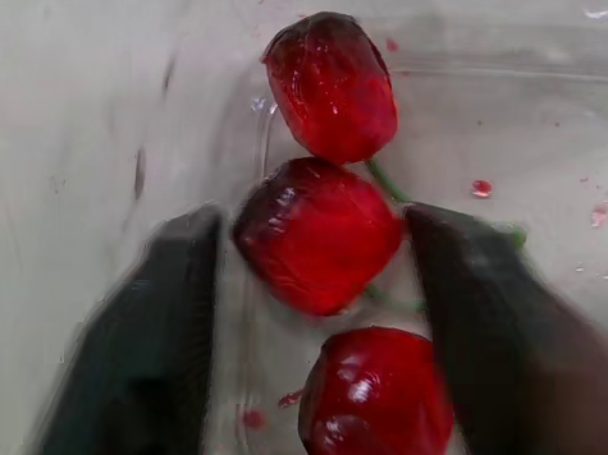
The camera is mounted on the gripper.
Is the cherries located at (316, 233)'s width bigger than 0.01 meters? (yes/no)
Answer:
yes
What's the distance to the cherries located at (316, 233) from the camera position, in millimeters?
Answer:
Estimated at 91 millimeters.
